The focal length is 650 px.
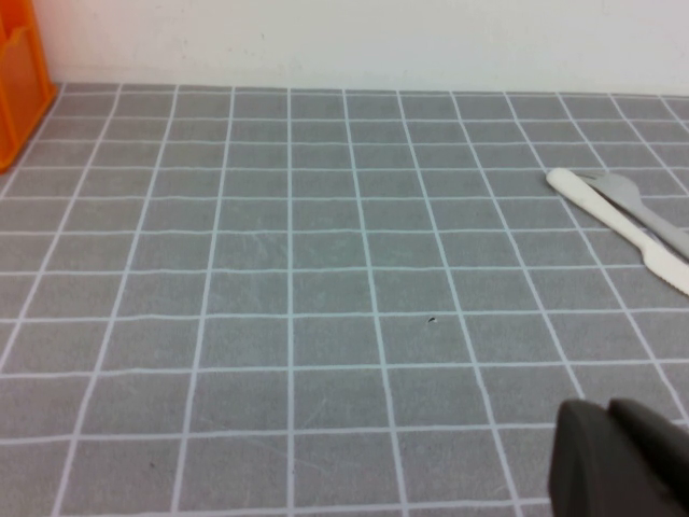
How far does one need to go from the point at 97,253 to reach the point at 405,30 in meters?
0.36

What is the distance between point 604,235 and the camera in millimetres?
494

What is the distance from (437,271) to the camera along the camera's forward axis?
1.474 feet

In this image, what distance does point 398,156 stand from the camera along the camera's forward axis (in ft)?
1.84

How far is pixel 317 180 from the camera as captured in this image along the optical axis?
1.726ft

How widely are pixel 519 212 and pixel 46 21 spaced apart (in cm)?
45.0

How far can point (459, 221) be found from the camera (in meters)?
0.49

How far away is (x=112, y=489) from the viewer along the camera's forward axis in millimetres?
315

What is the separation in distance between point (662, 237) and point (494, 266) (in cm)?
14.0

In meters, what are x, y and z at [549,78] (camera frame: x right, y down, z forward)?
(0.208, -0.196, 0.662)

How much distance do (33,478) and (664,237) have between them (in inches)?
17.54

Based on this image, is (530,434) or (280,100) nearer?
(530,434)

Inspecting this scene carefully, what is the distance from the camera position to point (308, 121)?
23.52 inches

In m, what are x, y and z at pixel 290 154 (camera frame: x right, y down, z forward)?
(-0.044, -0.100, 0.553)

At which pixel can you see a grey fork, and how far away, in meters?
(619, 187), 0.537 meters

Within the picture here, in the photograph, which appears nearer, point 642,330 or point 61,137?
point 642,330

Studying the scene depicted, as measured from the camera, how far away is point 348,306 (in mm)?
419

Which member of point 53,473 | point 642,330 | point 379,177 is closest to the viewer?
point 53,473
